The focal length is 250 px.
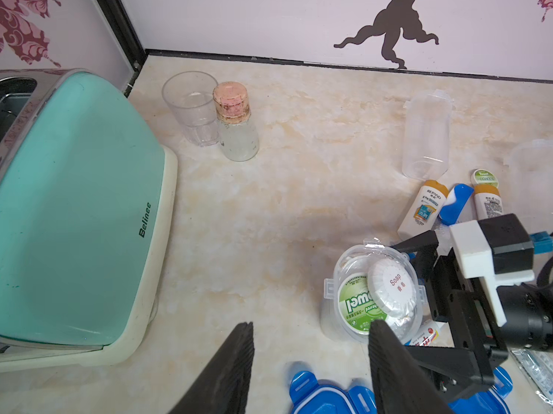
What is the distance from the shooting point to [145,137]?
0.346 m

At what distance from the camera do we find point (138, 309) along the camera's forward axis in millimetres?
310

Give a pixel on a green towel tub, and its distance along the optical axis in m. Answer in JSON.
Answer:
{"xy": [356, 304], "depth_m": 0.205}

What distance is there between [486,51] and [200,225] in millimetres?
764

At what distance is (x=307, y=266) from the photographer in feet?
1.174

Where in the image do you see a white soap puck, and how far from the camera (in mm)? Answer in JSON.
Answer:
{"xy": [393, 285], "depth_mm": 201}

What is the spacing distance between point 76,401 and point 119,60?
56.9cm

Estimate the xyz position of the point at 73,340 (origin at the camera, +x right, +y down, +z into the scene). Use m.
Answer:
(-0.173, 0.108, 0.247)

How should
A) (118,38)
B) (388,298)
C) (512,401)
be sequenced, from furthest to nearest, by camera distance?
(118,38) > (512,401) > (388,298)

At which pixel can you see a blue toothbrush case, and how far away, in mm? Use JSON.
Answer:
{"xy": [457, 202], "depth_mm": 384}

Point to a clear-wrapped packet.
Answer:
(550, 379)

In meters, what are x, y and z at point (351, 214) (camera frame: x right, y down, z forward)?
(0.125, 0.010, 0.393)

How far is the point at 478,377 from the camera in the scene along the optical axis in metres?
0.175

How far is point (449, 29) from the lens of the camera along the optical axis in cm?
51.6

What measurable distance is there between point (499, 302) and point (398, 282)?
0.275 ft

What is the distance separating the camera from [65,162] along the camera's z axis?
228mm

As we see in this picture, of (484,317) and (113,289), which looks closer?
(484,317)

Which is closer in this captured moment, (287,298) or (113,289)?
(113,289)

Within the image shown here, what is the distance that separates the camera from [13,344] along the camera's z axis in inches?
8.21

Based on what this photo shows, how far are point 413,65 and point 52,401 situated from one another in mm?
843

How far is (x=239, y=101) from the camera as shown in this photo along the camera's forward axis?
1.142 feet
